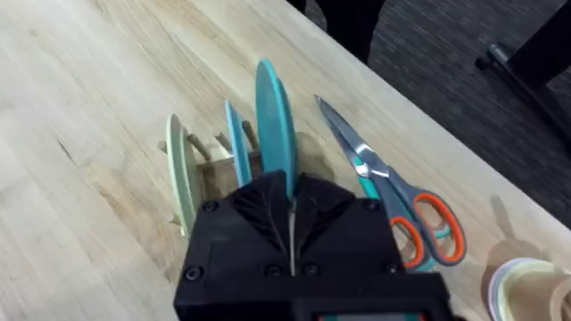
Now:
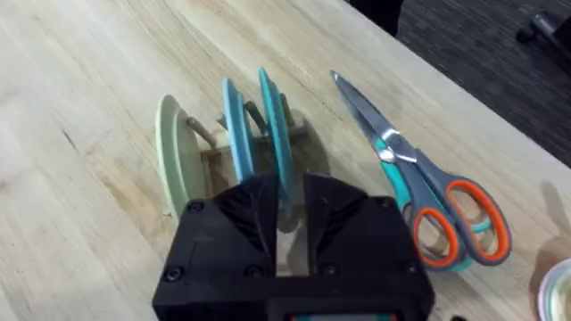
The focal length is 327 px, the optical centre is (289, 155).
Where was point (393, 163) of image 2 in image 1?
[369, 178]
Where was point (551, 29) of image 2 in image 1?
[505, 58]
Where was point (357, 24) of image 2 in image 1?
[337, 55]
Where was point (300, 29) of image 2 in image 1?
[287, 57]
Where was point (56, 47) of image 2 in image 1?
[53, 62]
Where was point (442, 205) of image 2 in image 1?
[410, 215]
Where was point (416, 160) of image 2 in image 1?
[388, 175]
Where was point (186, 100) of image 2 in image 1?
[182, 117]
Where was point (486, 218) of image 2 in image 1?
[446, 225]
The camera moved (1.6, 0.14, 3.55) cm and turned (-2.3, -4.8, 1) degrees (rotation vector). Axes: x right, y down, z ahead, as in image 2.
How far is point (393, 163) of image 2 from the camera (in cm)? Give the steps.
Same point in image 1: (369, 178)
Lens distortion: small
Corrected for the turn = (369, 178) rotated by (2.3, 4.8, -1) degrees = (399, 164)
Shift in x = 399 - 393 = 6 px, too small to triangulate
Estimated depth ~ 28.7 cm
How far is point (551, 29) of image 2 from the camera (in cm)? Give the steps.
Same point in image 1: (505, 58)
Lens distortion: small
Corrected for the turn = (505, 58) rotated by (2.3, 4.8, -1) degrees = (548, 33)
Shift in y = 33 - 29 = 4 px, too small to triangulate
Estimated depth ~ 112.7 cm
